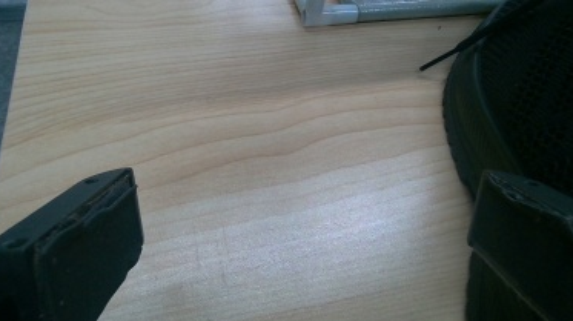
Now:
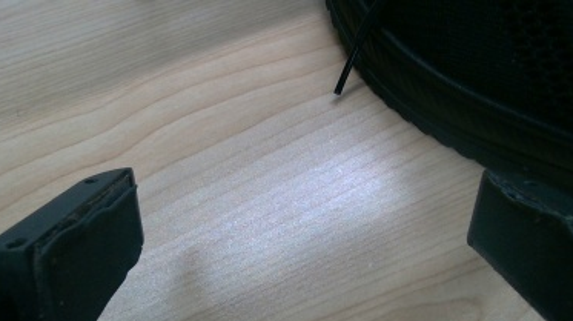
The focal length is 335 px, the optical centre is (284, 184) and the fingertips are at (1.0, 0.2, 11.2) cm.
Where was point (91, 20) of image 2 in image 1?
[265, 39]
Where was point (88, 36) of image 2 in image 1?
[263, 51]
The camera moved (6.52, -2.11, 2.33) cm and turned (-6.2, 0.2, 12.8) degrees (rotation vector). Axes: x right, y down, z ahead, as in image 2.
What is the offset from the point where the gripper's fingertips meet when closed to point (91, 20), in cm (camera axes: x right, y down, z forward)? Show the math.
Match in image 1: (265, 39)
Lens distortion: small
Corrected for the turn = (265, 39) rotated by (6.2, -0.2, -12.8) degrees = (225, 2)
Shift in x = 225 - 91 = 134 px
Pixels from centre = 225 - 284 = -59 px
Depth = (focal length * move right - pixels from centre * move ahead) / shift = (335 * 6.52 - (-59) * 2.33) / 134 = (2184.2 - (-137.47)) / 134 = 2321.67 / 134 = 17.3 cm
Right of the camera ~ -10.1 cm
Down from the camera ~ -8.6 cm
From the fingertips = (right, down, depth) - fingertips = (-10.1, -8.6, 17.3) - (1.0, 0.2, 11.2) = (-11.1, -8.8, 6.1) cm
Would the fingertips close on that exact spot? no
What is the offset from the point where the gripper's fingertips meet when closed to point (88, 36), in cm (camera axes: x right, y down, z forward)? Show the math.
Match in image 1: (263, 51)
Lens distortion: small
Corrected for the turn = (263, 51) rotated by (6.2, -0.2, -12.8) degrees = (226, 16)
Shift in x = 226 - 88 = 138 px
Pixels from centre = 226 - 284 = -58 px
Depth = (focal length * move right - pixels from centre * move ahead) / shift = (335 * 6.52 - (-58) * 2.33) / 138 = (2184.2 - (-135.14)) / 138 = 2319.34 / 138 = 16.8 cm
Right of the camera ~ -10.0 cm
Down from the camera ~ -7.5 cm
From the fingertips = (right, down, depth) - fingertips = (-10.0, -7.5, 16.8) - (1.0, 0.2, 11.2) = (-11.0, -7.7, 5.6) cm
Would the fingertips close on that exact spot? no
